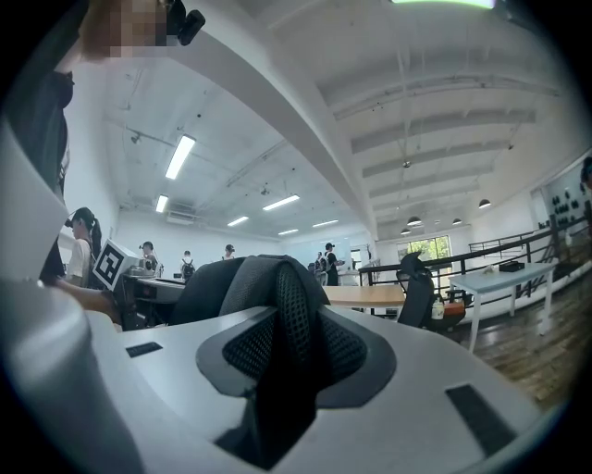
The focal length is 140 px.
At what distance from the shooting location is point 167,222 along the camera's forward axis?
434.9 cm

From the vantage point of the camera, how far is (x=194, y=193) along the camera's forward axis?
12.851 ft

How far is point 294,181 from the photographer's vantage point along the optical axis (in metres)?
4.359

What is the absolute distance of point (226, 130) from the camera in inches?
79.38

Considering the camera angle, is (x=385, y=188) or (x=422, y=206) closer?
(x=385, y=188)

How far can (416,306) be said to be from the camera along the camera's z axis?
68.1 cm

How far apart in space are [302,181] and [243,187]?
1919 millimetres

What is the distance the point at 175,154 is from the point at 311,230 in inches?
260.58

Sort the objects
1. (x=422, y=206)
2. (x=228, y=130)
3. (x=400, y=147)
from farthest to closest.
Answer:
(x=422, y=206) > (x=400, y=147) > (x=228, y=130)

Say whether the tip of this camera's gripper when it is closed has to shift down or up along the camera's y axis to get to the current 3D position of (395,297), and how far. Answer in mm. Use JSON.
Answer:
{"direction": "down", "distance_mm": 563}

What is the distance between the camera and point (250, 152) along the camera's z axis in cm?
268.9

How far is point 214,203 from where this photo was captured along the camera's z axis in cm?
503.0

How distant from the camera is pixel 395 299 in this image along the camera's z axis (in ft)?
3.645

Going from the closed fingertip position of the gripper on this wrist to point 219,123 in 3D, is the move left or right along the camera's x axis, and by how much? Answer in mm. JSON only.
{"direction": "left", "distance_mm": 1308}

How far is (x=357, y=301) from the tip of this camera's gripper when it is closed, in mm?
1472

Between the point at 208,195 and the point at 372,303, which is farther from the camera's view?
the point at 208,195

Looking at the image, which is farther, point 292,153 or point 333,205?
point 333,205

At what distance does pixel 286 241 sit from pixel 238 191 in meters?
4.121

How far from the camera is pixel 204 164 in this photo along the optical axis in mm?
2780

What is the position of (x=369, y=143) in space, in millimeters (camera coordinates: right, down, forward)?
(1683, -2111, 2644)

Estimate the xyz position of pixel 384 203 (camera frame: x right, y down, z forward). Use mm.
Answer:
(4347, -1623, 6123)

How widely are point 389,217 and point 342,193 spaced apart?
661.5 cm

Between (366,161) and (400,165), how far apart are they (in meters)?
1.135

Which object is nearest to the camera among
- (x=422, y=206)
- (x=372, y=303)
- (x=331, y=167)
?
(x=372, y=303)

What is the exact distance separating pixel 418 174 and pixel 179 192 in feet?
26.964

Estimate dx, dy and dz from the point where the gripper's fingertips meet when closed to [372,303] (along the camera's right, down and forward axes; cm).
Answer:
(74.7, 59.7, 107.6)

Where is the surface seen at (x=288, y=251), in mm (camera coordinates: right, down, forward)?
(-432, 839, 7658)
